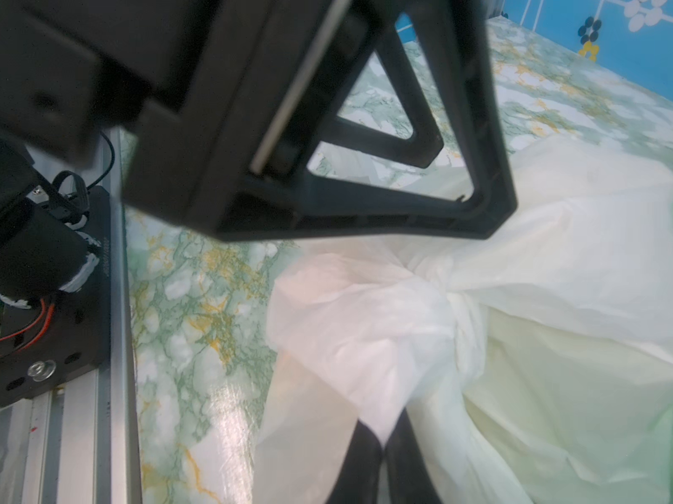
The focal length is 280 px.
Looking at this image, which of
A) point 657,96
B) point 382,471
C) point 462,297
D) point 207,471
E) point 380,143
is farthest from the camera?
point 657,96

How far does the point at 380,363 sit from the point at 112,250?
328 mm

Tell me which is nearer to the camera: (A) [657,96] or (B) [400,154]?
(B) [400,154]

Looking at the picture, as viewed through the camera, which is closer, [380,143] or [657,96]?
[380,143]

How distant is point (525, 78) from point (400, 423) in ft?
1.71

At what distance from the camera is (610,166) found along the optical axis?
0.10 m

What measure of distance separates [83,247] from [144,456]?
177mm

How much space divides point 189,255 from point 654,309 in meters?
0.33

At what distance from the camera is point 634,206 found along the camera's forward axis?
8.6 centimetres

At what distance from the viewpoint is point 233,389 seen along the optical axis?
22.7cm

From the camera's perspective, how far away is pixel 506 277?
84mm

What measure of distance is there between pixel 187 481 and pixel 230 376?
2.35 inches

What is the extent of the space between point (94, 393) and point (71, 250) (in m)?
0.11

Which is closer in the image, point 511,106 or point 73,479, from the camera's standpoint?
point 73,479

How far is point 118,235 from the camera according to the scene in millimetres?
324

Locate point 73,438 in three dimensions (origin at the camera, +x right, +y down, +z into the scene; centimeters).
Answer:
(-17.6, 11.9, 22.8)

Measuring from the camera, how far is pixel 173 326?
10.29 inches

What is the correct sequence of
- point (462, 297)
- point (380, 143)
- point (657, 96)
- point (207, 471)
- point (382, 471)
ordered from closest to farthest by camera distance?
1. point (382, 471)
2. point (462, 297)
3. point (380, 143)
4. point (207, 471)
5. point (657, 96)

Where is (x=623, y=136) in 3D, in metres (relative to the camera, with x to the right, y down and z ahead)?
(0.368, -0.140, 0.306)

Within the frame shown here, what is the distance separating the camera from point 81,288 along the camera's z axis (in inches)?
11.12

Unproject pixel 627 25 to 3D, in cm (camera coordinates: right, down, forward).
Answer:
(45.9, -34.0, 37.1)

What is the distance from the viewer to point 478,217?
84 millimetres

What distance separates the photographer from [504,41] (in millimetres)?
462
